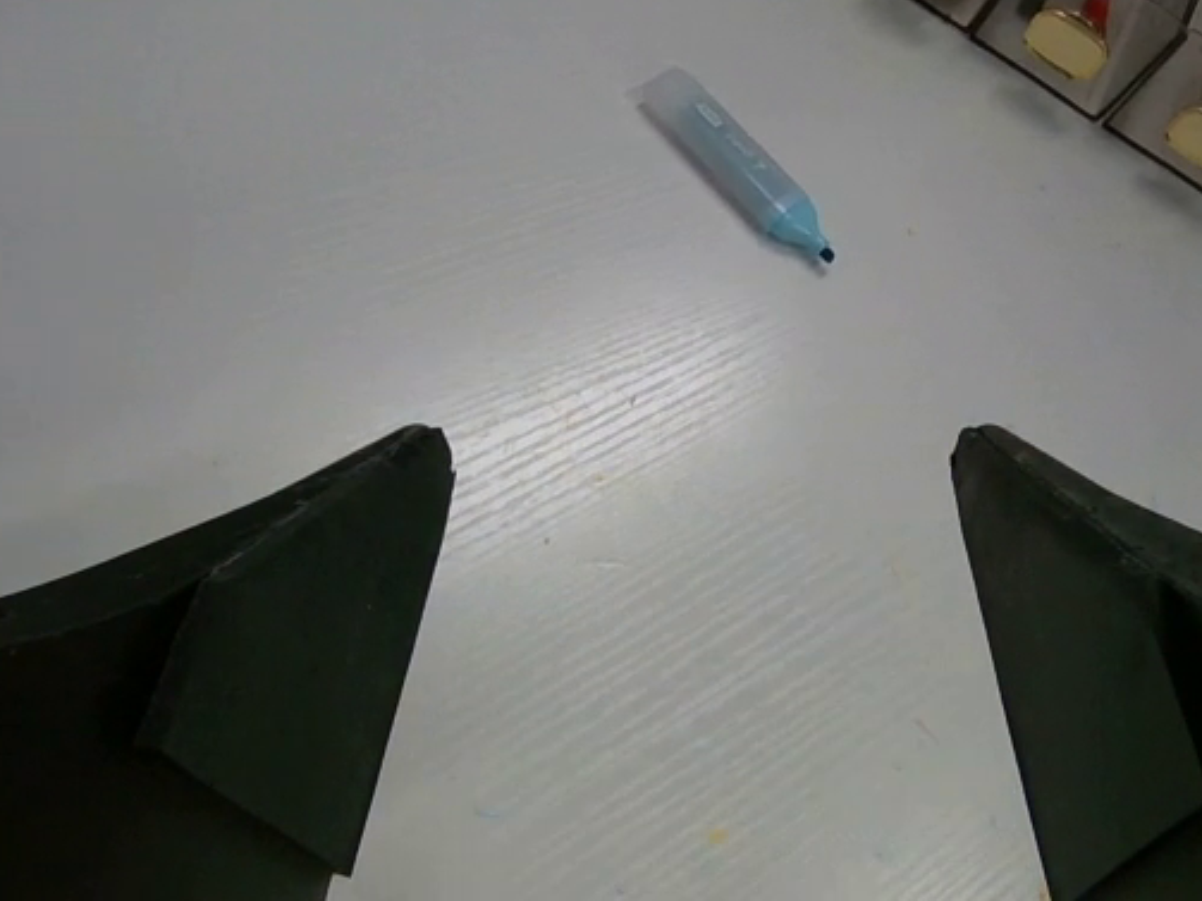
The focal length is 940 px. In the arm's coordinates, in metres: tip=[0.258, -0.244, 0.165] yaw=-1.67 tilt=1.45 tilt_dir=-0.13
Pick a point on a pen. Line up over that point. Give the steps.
Pen: at (741, 170)
Going straight down, the gripper lands at: (564, 663)
Error right in the picture ≈ 0.050 m
Error up in the picture ≈ 0.187 m
Picture right, in the arm's axes = (cos(yaw), sin(yaw)) = (cos(-1.67), sin(-1.67)) = (-0.099, -0.995)
Picture up, in the arm's axes = (-sin(yaw), cos(yaw)) = (0.995, -0.099)
Move = error right * picture right + error up * picture up = 0.050 * (-0.099, -0.995) + 0.187 * (0.995, -0.099) = (0.181, -0.068) m
New position = tip + move = (0.258, -0.244) + (0.181, -0.068) = (0.439, -0.312) m
Distance to move = sqrt(0.181^2 + (-0.068)^2) = 0.193 m
Lined up to begin with (within 0.02 m)? 0.193 >= 0.02, so no
